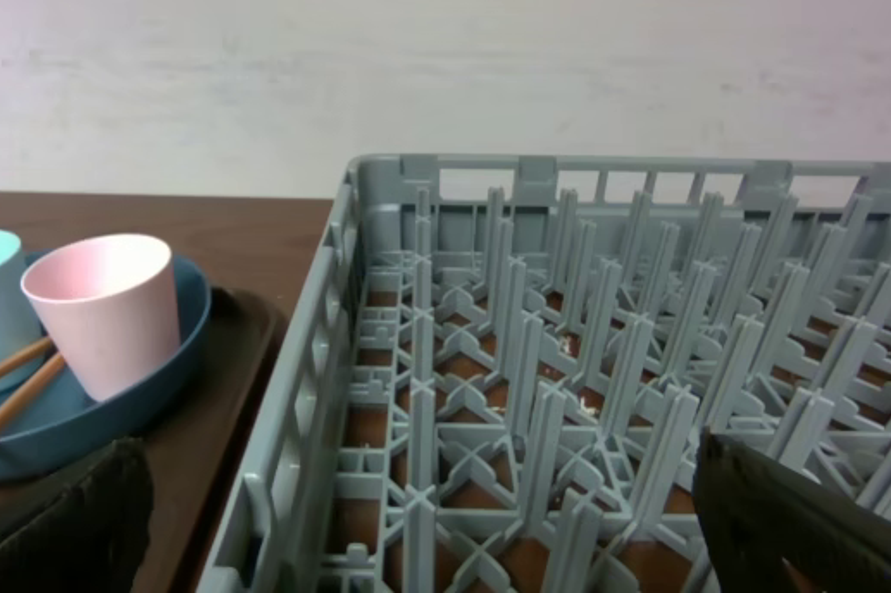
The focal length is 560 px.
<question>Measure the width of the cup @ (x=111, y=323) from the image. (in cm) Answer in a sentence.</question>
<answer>It measures about 7.0 cm.</answer>
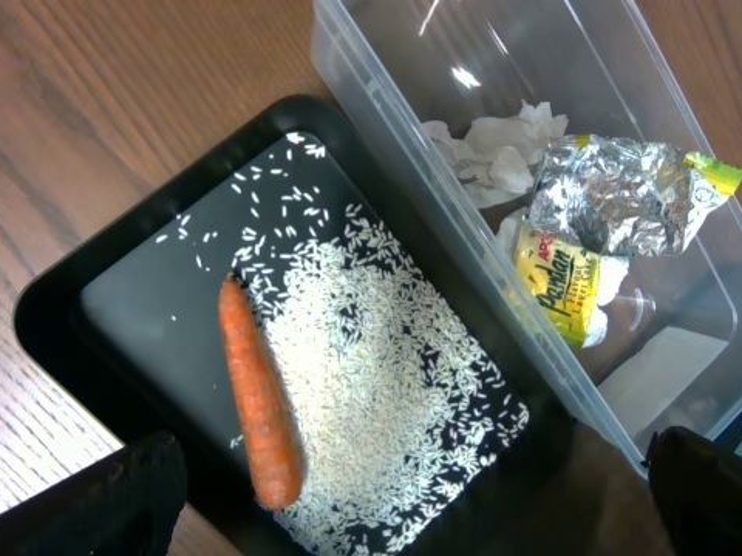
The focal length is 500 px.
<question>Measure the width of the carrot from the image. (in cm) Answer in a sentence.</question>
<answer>It measures about 2.3 cm.</answer>
